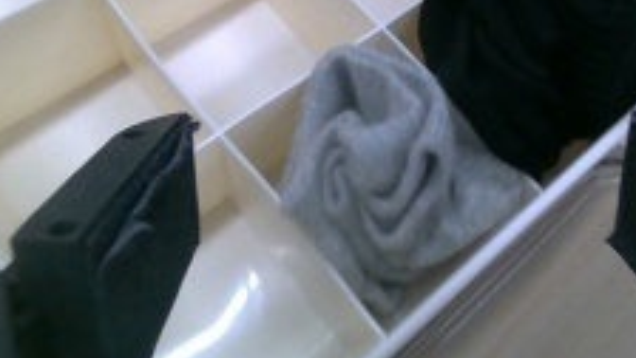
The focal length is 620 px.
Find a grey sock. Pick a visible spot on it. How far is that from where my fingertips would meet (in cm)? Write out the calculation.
Where the fingertips would meet: at (402, 151), depth ≈ 11.4 cm
Grey sock: at (396, 186), depth ≈ 13.8 cm
Ahead = object depth - fingertip depth = 13.8 - 11.4 = 2.4 cm
Right of the fingertips ≈ 0.1 cm
Down from the fingertips ≈ 0.9 cm
Total distance = sqrt(ahead^2 + right^2 + down^2) = sqrt(2.4^2 + 0.1^2 + 0.9^2) = 2.6 cm
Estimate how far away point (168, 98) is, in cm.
18.6
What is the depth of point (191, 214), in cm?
9.5
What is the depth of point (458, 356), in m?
0.188
